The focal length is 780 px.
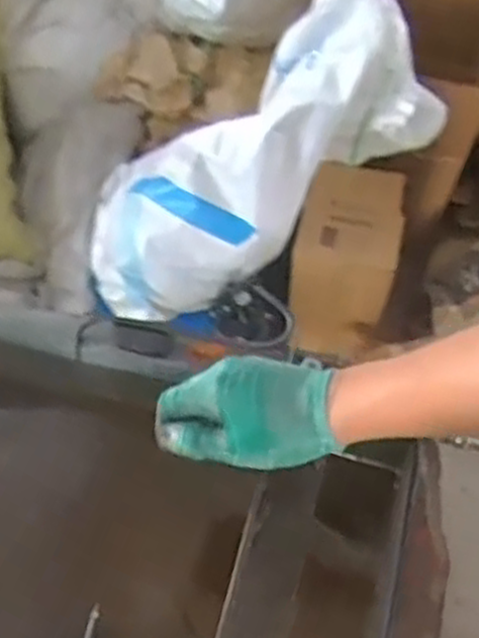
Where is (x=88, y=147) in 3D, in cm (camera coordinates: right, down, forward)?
(-31.5, -35.0, 162.8)

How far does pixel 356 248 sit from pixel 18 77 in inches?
32.76

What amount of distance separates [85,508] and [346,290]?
0.792 metres

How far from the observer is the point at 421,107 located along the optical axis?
48.51 inches

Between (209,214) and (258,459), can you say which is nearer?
(258,459)

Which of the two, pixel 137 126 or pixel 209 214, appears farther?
pixel 137 126

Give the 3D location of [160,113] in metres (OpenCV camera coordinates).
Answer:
(-0.177, -0.442, 1.735)

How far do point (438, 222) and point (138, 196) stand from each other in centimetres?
63.8

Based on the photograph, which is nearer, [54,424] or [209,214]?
[54,424]

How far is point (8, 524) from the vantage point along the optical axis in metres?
0.758

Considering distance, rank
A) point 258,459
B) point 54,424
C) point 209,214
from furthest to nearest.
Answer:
1. point 209,214
2. point 54,424
3. point 258,459

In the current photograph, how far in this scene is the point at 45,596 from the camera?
0.746m

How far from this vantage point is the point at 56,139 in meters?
1.726

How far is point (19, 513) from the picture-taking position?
761 mm

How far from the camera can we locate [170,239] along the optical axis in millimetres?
1368

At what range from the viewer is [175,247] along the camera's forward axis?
1.377 metres

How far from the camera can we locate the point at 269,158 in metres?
1.288

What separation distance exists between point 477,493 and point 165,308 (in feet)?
2.063

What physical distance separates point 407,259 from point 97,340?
104.1cm

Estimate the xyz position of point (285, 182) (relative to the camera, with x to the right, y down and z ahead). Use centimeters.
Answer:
(7.1, -22.1, 132.6)

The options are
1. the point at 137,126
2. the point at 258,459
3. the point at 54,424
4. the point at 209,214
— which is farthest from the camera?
the point at 137,126

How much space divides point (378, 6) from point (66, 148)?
71.5 centimetres

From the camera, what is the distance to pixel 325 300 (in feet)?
4.802
